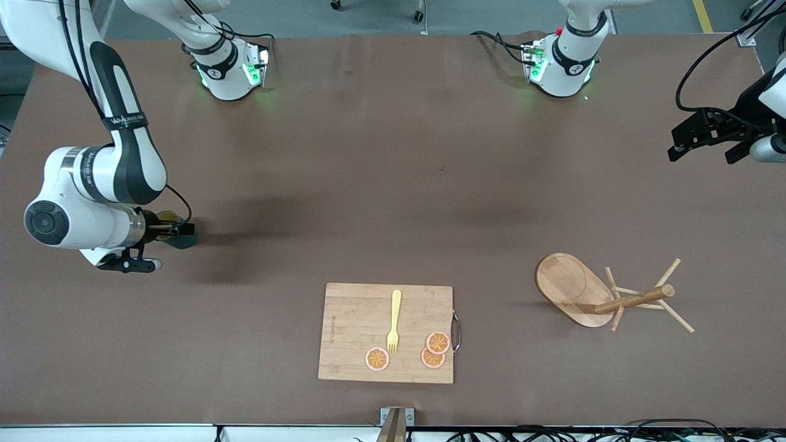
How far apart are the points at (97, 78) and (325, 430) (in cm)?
84.7
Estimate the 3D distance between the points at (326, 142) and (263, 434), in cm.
80.3
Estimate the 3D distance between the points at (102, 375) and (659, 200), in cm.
154.9
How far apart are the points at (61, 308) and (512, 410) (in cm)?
117.9
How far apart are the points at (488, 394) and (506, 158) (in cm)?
65.3
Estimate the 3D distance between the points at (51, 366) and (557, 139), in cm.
149.5
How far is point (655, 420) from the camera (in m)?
0.945
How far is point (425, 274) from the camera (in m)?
1.082
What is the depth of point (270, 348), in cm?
102.6
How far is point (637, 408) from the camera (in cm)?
96.0
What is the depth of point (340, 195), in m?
1.173
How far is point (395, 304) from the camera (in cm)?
103.2
